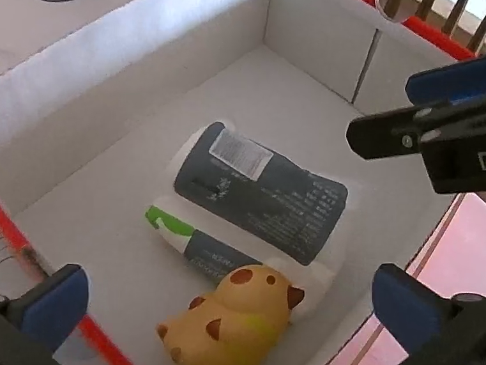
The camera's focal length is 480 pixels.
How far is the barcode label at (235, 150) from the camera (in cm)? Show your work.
True size: about 3.3 cm
Opposite edges: (216, 138), (264, 168)
Size in the image = sqrt((264 - 216)^2 + (168 - 138)^2) = 57 px
Distance from the camera = focal length * true size / size in the image = 480 * 3.3 / 57 = 27.8 cm
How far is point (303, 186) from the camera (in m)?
0.267
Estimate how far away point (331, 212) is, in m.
0.257
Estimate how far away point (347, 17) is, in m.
0.335
